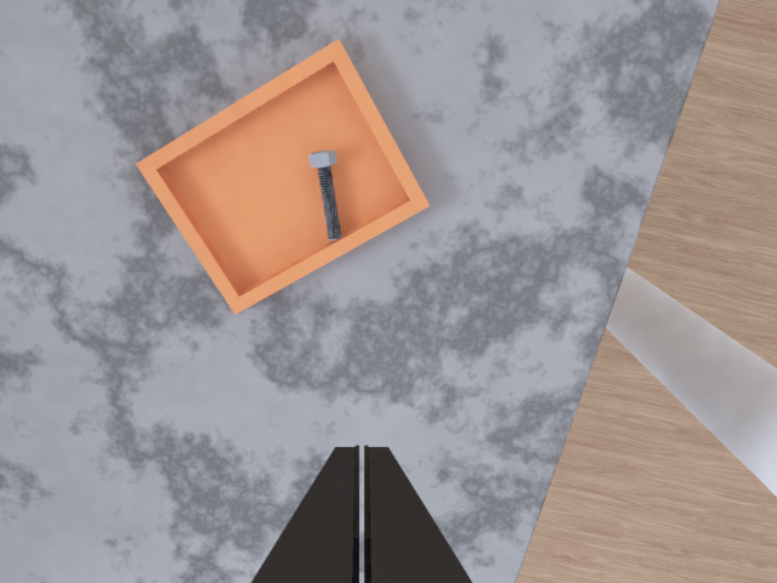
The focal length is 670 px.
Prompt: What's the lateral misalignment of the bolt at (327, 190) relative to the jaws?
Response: 0.019 metres to the left, more or less.

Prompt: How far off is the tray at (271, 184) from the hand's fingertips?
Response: Estimated at 0.270 metres.

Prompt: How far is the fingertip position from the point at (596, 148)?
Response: Estimated at 0.299 metres.

